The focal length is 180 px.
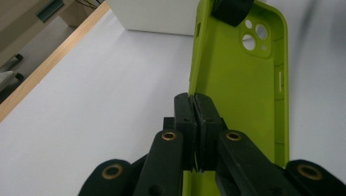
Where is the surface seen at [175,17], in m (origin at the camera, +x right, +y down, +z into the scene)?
(0.003, -0.129, 0.283)

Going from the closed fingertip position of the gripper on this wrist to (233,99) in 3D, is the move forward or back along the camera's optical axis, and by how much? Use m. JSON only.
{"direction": "forward", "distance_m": 0.043}

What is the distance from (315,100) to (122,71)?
0.28m

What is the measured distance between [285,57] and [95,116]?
260 mm

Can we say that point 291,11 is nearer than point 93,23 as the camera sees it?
Yes

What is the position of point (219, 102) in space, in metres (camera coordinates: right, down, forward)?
(0.039, 0.004, 0.150)

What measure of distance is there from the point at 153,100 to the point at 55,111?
7.10 inches

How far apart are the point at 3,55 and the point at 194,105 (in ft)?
4.85

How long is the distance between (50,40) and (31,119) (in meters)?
1.89

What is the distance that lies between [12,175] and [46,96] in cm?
13.7

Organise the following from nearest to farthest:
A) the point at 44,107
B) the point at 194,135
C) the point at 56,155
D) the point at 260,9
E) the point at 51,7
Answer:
the point at 194,135, the point at 260,9, the point at 56,155, the point at 44,107, the point at 51,7

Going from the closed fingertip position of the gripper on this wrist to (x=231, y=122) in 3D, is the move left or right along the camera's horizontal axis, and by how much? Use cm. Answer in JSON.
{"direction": "right", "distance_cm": 3.9}

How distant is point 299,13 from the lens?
0.27 meters

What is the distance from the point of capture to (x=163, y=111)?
24.4 cm

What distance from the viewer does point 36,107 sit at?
12.75 inches

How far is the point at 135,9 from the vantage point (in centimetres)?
30.3

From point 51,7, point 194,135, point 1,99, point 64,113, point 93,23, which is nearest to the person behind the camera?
point 194,135

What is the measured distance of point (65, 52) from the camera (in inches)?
17.26

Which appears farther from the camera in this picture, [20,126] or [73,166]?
[20,126]

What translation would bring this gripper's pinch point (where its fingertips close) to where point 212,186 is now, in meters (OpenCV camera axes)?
(0.017, 0.052, 0.006)

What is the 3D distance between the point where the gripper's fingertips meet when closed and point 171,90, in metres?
0.15

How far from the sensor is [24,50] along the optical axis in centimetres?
182.2

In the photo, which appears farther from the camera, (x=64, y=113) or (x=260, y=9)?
(x=64, y=113)

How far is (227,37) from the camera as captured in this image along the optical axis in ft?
0.54

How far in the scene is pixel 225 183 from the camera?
71 mm

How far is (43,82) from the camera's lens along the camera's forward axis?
1.175ft

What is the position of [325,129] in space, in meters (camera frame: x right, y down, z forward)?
(0.154, 0.032, 0.177)
